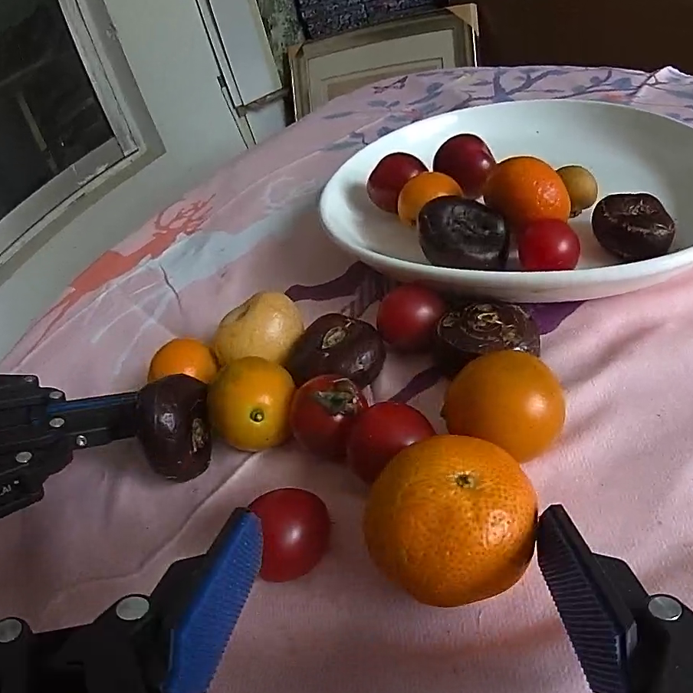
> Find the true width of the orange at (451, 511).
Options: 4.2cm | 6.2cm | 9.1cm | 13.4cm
4.2cm
